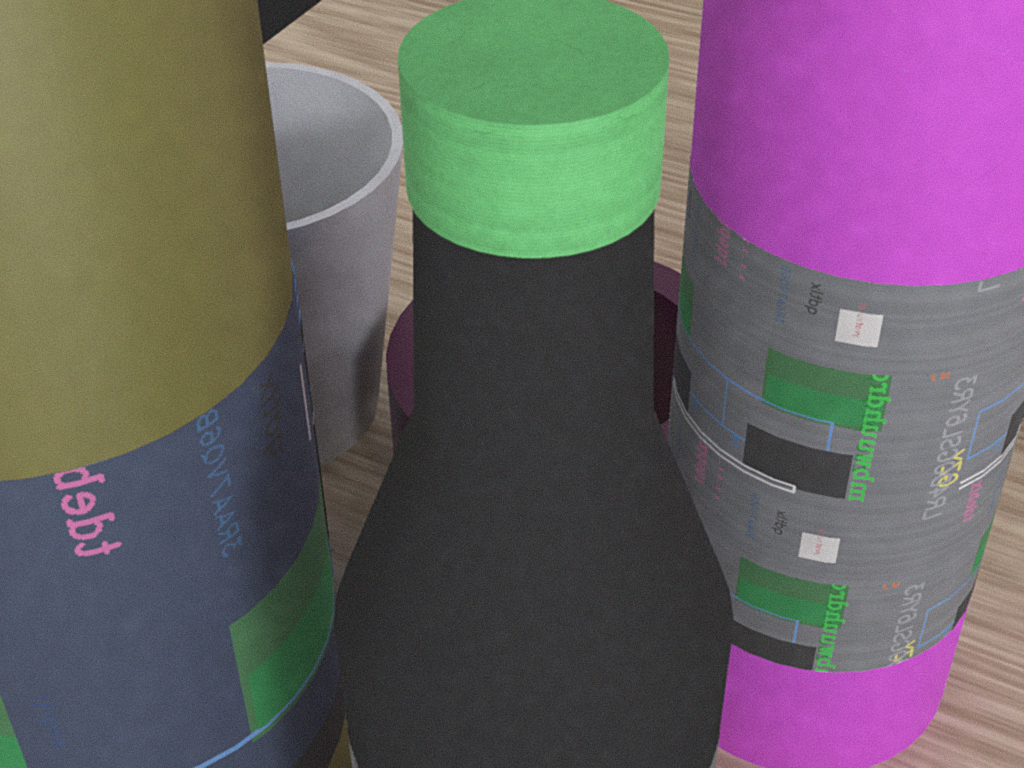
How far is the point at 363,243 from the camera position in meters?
0.40

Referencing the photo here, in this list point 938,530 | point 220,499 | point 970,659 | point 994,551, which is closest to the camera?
point 220,499

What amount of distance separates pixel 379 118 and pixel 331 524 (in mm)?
116

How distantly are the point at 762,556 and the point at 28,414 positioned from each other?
0.545 feet

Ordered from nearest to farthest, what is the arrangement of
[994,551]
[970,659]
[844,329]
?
[844,329] → [970,659] → [994,551]

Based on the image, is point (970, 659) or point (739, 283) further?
point (970, 659)

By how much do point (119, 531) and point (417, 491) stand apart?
0.07m

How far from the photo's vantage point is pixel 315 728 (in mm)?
314

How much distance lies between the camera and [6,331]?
0.21 metres

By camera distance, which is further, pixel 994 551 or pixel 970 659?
pixel 994 551

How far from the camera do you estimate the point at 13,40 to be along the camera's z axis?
0.19 meters

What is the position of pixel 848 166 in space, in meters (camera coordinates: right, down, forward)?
(0.057, -0.037, 0.259)

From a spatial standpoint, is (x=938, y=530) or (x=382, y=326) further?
(x=382, y=326)

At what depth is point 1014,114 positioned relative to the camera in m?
0.25

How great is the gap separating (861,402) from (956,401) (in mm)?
19

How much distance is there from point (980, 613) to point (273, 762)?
20.3 cm

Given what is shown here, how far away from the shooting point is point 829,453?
301mm

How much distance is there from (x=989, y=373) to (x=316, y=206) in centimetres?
23.5

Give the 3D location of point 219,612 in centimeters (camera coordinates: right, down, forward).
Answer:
(-5.1, 4.0, 26.7)

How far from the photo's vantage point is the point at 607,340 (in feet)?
0.59

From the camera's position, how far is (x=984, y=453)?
1.014 ft

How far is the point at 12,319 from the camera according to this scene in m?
0.21

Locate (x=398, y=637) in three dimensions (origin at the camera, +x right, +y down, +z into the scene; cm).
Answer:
(-1.6, 3.5, 20.8)
